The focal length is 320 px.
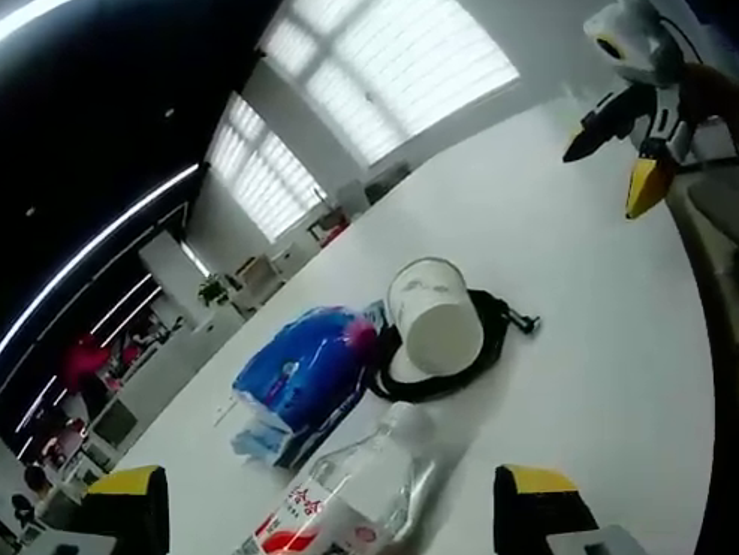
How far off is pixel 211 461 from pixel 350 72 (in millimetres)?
2713

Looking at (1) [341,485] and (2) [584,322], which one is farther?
(2) [584,322]

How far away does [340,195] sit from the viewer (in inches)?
105.66

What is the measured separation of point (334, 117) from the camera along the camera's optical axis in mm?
2613

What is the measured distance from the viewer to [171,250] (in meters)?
4.73

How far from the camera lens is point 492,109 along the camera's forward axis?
71.91 inches

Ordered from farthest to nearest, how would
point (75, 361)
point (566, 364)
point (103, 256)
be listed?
point (103, 256) → point (75, 361) → point (566, 364)

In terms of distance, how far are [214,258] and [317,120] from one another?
3.96m

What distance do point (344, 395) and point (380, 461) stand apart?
140mm

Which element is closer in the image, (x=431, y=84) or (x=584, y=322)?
(x=584, y=322)

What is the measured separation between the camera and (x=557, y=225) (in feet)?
1.06

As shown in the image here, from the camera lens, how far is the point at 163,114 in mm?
2564

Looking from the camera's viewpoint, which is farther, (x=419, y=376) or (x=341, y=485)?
(x=419, y=376)

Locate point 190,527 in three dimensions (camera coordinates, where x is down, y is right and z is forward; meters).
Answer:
(0.296, -0.214, 0.246)

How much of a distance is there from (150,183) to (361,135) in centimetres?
300.6

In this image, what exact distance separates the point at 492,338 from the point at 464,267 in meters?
0.17

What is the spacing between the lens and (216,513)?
0.823 feet

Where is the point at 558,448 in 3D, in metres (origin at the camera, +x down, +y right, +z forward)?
(0.088, 0.109, 0.134)

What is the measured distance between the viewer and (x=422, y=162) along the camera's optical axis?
7.932 feet

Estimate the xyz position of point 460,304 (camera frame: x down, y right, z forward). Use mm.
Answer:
(17, 62, 211)

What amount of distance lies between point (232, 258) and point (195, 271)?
74.3cm

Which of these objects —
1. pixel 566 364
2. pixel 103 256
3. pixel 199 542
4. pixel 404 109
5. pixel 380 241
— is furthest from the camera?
pixel 103 256

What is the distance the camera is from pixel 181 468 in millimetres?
402
